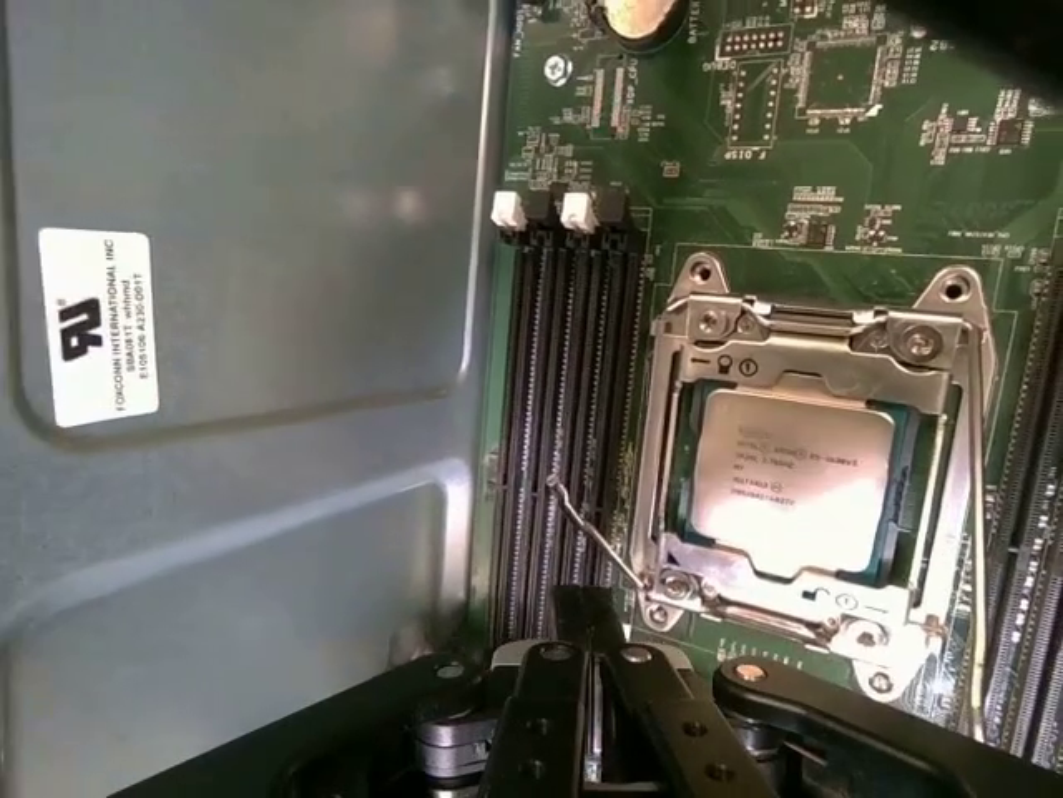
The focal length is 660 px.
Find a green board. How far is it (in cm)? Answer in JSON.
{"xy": [818, 142], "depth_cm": 15.1}
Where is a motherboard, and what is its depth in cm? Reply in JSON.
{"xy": [776, 320], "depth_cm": 15.3}
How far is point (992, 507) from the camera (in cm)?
14.2
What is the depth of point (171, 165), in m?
0.108
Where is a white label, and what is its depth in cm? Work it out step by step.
Pixel: (93, 270)
Opposite edges: (92, 231), (109, 418)
Span in the image = √((109 − 92)² + (418 − 231)²) = 188 px
Actual span ≈ 2.9 cm
Depth = focal length × actual span ÷ span in the image = 660 × 2.9 ÷ 188 = 10.2 cm
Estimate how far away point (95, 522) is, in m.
0.107
